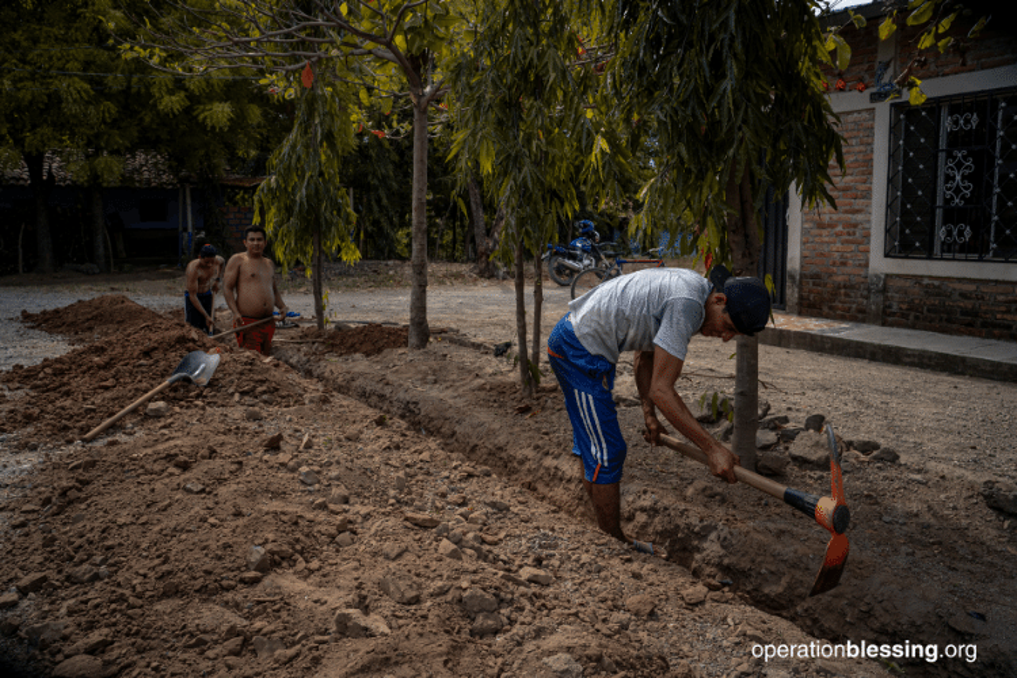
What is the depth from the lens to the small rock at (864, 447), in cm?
459.0
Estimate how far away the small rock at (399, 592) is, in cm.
291.6
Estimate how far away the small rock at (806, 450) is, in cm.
443.0
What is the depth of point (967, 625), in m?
2.920
